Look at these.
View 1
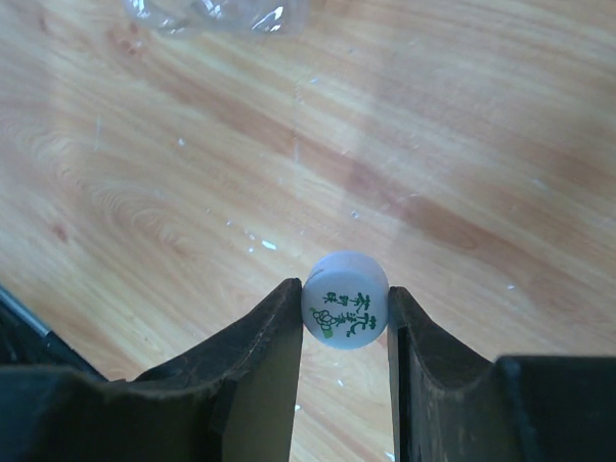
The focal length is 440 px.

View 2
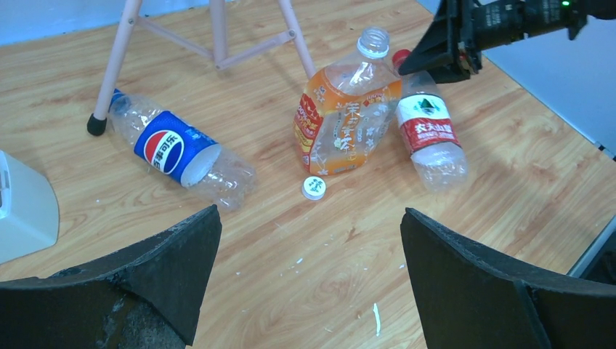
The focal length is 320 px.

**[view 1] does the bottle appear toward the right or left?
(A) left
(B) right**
A

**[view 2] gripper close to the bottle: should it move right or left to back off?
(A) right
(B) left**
A

